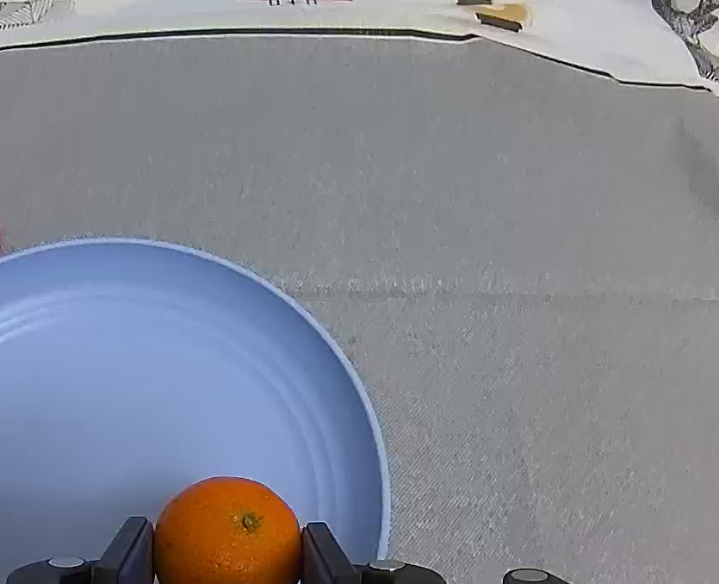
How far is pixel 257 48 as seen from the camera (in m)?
0.384

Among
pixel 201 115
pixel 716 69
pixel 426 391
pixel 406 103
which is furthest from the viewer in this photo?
pixel 716 69

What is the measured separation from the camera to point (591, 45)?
0.457 meters

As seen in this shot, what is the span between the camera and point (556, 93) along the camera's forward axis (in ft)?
1.314

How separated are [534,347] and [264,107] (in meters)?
0.192

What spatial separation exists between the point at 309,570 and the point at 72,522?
0.372 feet

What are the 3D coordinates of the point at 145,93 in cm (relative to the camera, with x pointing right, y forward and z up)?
(-11.7, 34.5, 11.7)

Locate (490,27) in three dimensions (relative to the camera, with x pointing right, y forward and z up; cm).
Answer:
(9.8, 42.3, 18.5)

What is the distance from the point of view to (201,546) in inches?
5.05

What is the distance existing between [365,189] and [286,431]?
139 millimetres

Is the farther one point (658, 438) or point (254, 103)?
point (254, 103)

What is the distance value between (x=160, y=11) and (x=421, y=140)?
0.679 ft

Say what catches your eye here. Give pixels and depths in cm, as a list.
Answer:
- blue plate (97, 359): 23.3 cm
- grey cloth (536, 290): 29.7 cm

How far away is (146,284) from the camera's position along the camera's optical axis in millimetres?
246

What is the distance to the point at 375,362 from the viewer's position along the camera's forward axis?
0.850 ft

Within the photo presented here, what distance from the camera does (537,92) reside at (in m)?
0.397

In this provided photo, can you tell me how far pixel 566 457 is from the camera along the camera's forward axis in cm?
24.6

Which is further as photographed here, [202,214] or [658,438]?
[202,214]
